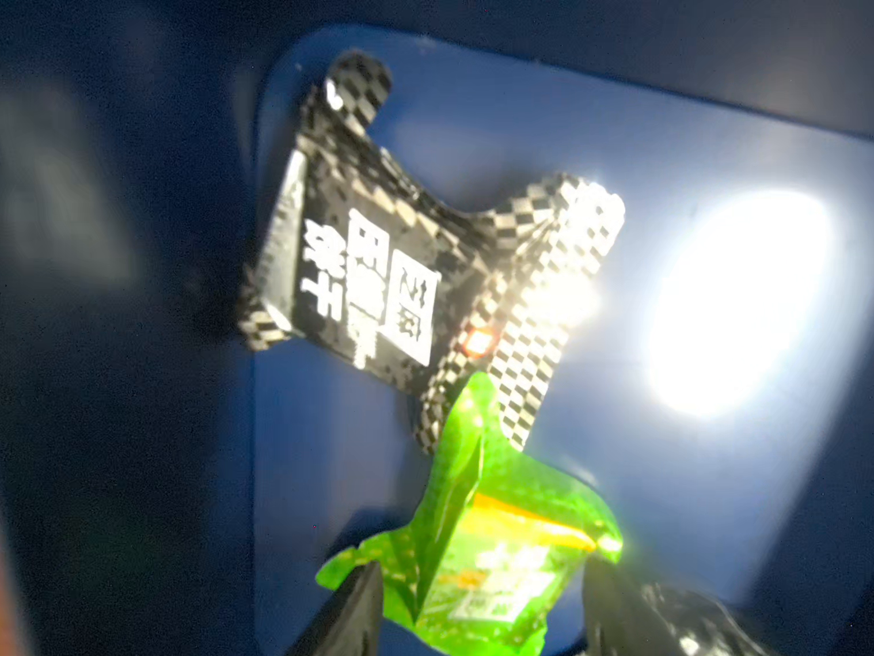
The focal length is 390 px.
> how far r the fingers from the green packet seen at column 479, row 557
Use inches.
That's about 0.3 inches.
